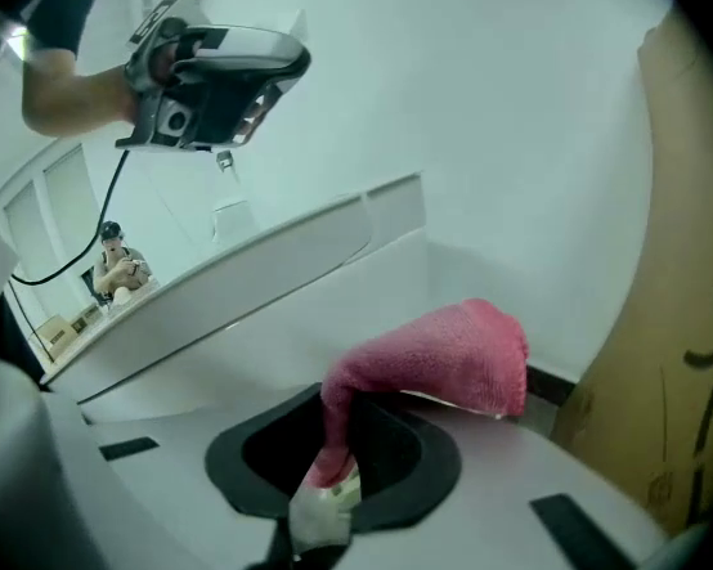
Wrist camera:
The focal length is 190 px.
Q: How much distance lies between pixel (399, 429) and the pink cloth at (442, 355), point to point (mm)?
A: The distance is about 36mm.
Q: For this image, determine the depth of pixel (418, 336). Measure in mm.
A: The depth is 88mm.
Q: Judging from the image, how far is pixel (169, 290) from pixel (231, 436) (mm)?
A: The distance is about 145mm.
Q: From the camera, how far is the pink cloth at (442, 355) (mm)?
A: Somewhere near 80mm.
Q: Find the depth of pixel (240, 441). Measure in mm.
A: It's roughly 43mm from the lens.
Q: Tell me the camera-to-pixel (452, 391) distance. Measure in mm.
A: Depth: 78mm.
